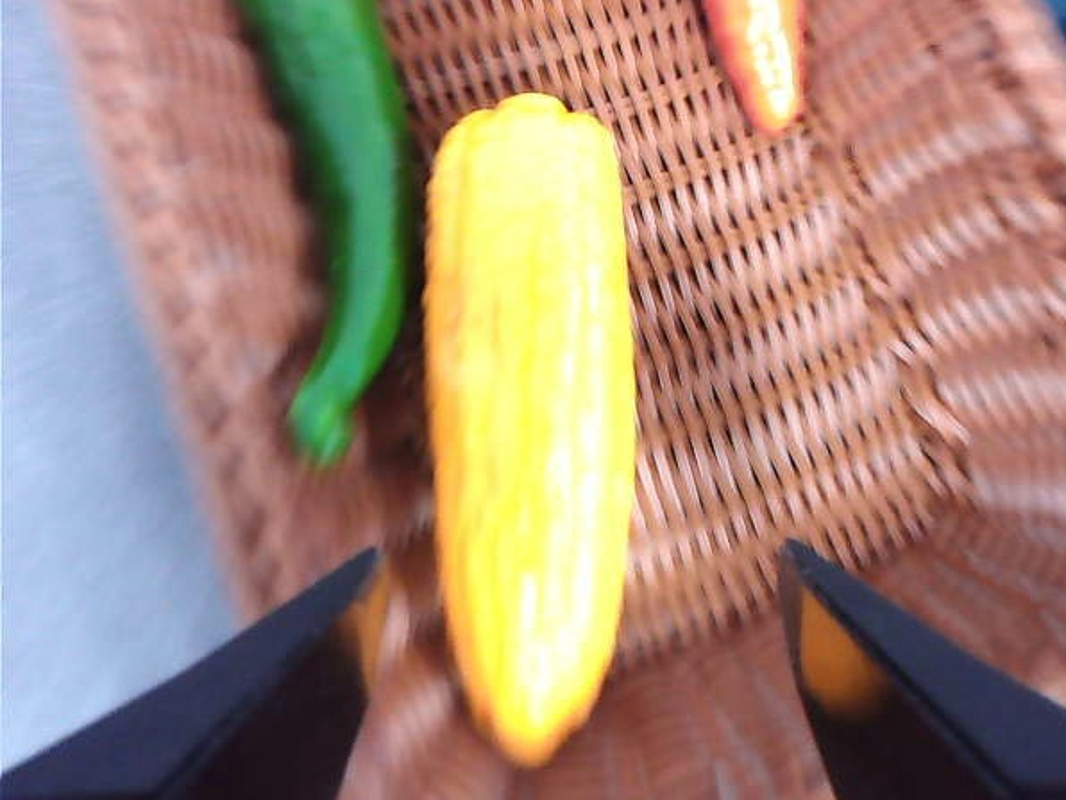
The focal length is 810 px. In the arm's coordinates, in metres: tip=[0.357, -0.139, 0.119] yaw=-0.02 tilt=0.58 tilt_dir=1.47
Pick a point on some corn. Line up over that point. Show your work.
Corn: at (530, 405)
Going straight down, the gripper lands at: (581, 562)
Error right in the picture: about -0.011 m
Error up in the picture: about 0.032 m
Picture right, in the arm's axes = (cos(yaw), sin(yaw)) = (cos(-0.02), sin(-0.02)) = (1.000, -0.020)
Picture up, in the arm's axes = (-sin(yaw), cos(yaw)) = (0.020, 1.000)
Move = error right * picture right + error up * picture up = -0.011 * (1.000, -0.020) + 0.032 * (0.020, 1.000) = (-0.010, 0.032) m
New position = tip + move = (0.357, -0.139) + (-0.010, 0.032) = (0.347, -0.107) m
Length of the move = sqrt((-0.010)^2 + 0.032^2) = 0.034 m
Already lined up (within 0.02 m)? 0.034 >= 0.02, so no
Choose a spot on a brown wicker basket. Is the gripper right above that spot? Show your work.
Brown wicker basket: at (841, 335)
Going straight down, the gripper lands at: (581, 562)
Error right in the picture: about 0.072 m
Error up in the picture: about 0.058 m
Picture right, in the arm's axes = (cos(yaw), sin(yaw)) = (cos(-0.02), sin(-0.02)) = (1.000, -0.020)
Picture up, in the arm's axes = (-sin(yaw), cos(yaw)) = (0.020, 1.000)
Move = error right * picture right + error up * picture up = 0.072 * (1.000, -0.020) + 0.058 * (0.020, 1.000) = (0.073, 0.057) m
New position = tip + move = (0.357, -0.139) + (0.073, 0.057) = (0.430, -0.082) m
Length of the move = sqrt(0.073^2 + 0.057^2) = 0.093 m
Lined up (within 0.02 m)? 0.093 >= 0.02, so no
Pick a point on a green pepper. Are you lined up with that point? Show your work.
Green pepper: at (340, 176)
Going straight down, the gripper lands at: (581, 562)
Error right in the picture: about -0.057 m
Error up in the picture: about 0.091 m
Picture right, in the arm's axes = (cos(yaw), sin(yaw)) = (cos(-0.02), sin(-0.02)) = (1.000, -0.020)
Picture up, in the arm's axes = (-sin(yaw), cos(yaw)) = (0.020, 1.000)
Move = error right * picture right + error up * picture up = -0.057 * (1.000, -0.020) + 0.091 * (0.020, 1.000) = (-0.055, 0.092) m
New position = tip + move = (0.357, -0.139) + (-0.055, 0.092) = (0.302, -0.047) m
Length of the move = sqrt((-0.055)^2 + 0.092^2) = 0.107 m
Lined up (within 0.02 m)? 0.107 >= 0.02, so no
